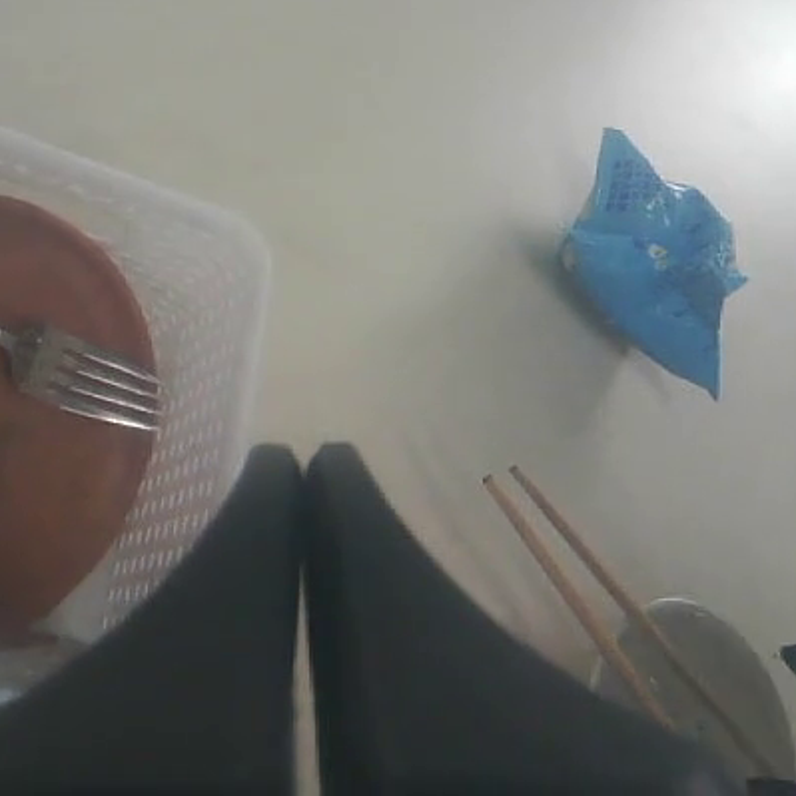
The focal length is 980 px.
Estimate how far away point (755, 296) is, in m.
0.628
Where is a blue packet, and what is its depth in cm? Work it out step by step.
Position in the image: (649, 252)
Endpoints: (614, 324), (708, 202)
Size in the image = √((708 - 614)² + (324 - 202)²) = 154 px
Actual size ≈ 8.5 cm
Depth = focal length × actual size / size in the image = 980 × 8.5 / 154 = 54.1 cm
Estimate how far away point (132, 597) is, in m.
0.343
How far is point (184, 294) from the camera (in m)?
0.371
